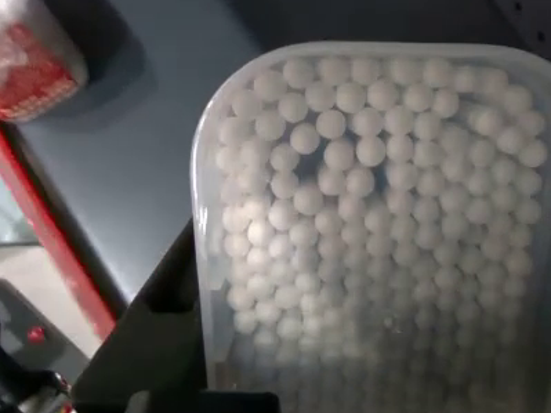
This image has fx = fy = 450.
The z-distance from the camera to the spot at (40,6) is 8.2 inches.
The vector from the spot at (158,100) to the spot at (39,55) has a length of 2.3 inches.
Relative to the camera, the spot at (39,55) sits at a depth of 8.6 inches.
